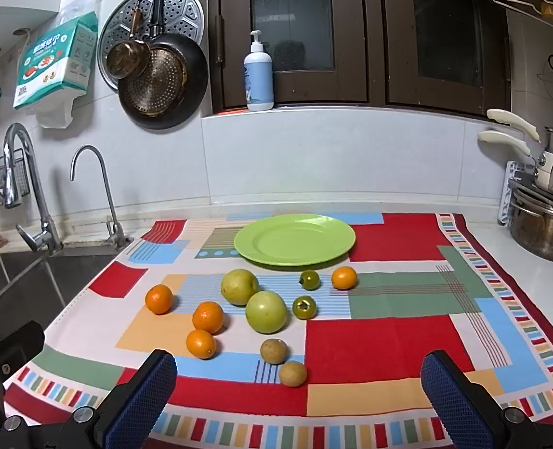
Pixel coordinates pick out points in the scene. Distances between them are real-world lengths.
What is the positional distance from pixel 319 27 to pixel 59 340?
0.79 meters

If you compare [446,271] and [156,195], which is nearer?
[446,271]

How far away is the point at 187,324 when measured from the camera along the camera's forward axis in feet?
1.16

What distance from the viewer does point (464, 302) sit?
34.1 cm

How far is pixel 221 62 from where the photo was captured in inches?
24.54

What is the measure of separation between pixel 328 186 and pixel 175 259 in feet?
1.17

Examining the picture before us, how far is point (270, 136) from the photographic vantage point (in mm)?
621

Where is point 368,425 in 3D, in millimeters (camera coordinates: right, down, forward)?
(77, 171, 203)

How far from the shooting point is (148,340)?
0.33m

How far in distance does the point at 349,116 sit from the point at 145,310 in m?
0.53

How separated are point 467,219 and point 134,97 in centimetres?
81.8

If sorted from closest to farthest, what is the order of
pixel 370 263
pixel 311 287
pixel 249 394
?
pixel 249 394
pixel 311 287
pixel 370 263

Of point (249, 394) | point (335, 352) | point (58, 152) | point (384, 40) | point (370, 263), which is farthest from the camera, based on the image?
point (58, 152)

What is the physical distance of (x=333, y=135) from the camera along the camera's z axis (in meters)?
0.60

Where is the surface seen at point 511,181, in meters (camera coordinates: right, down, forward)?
(0.536, -0.120, 0.524)

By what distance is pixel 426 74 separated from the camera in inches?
22.80

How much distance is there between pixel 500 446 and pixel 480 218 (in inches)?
28.20

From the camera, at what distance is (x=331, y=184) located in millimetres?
645

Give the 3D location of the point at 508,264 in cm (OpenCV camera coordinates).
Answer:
(42.5, 6.1, 42.0)

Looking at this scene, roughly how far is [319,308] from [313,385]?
125 mm

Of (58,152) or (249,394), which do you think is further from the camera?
(58,152)

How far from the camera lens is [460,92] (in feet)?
1.89

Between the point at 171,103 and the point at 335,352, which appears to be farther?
the point at 171,103
